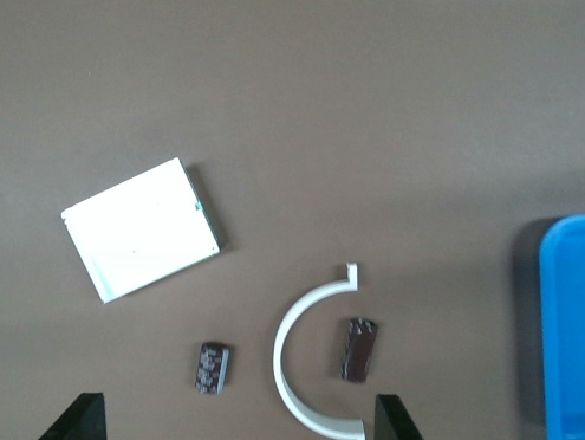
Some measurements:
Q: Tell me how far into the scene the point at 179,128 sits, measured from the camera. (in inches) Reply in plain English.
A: The point at 179,128 sits about 18.7 in away.
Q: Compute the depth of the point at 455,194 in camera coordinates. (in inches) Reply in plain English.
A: I'd estimate 18.9 in.
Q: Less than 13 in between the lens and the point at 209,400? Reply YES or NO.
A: NO
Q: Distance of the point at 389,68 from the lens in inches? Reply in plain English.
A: Roughly 18.7 in from the viewpoint.
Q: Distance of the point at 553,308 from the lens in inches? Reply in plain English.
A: Estimated at 17.9 in.
